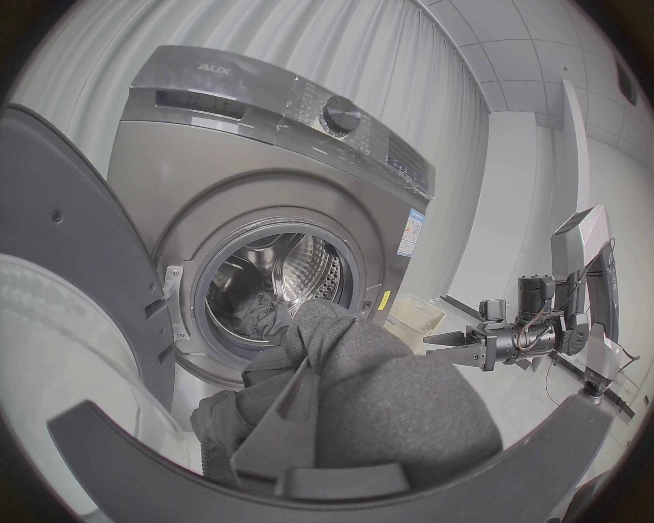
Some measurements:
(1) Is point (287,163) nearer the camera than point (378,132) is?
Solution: yes
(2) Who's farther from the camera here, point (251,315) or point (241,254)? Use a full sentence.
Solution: Of point (251,315) and point (241,254), the one farther from the camera is point (241,254).
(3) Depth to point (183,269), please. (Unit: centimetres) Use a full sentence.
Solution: In camera coordinates, point (183,269) has a depth of 20.5 cm.
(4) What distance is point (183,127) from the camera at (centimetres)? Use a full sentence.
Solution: Point (183,127) is at a depth of 14.0 cm.
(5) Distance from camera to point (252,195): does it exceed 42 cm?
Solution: no
